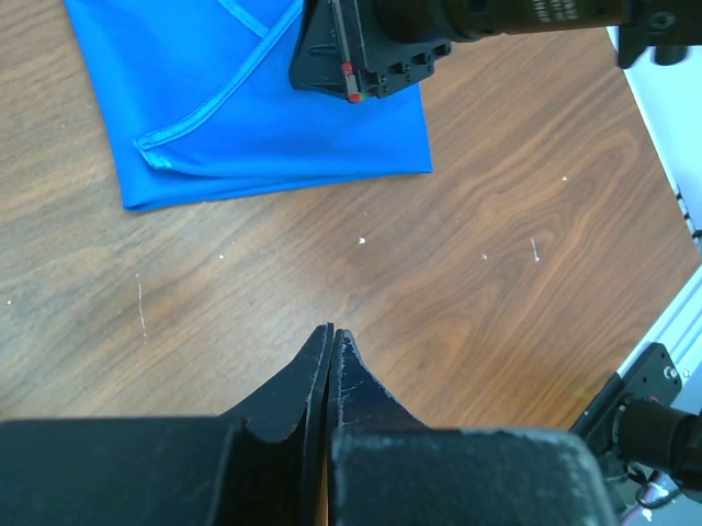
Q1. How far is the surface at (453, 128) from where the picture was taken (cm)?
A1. 36.7

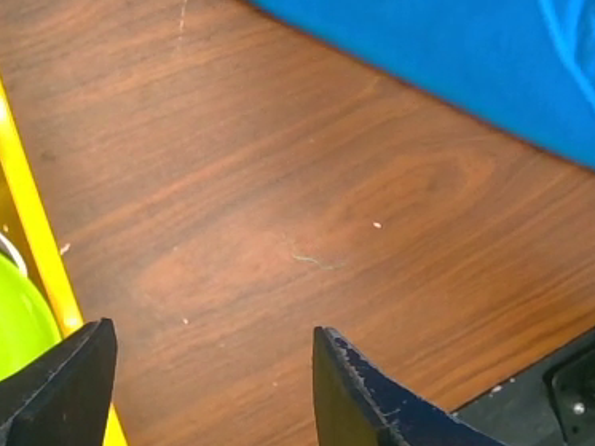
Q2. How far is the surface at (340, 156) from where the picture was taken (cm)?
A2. 43.2

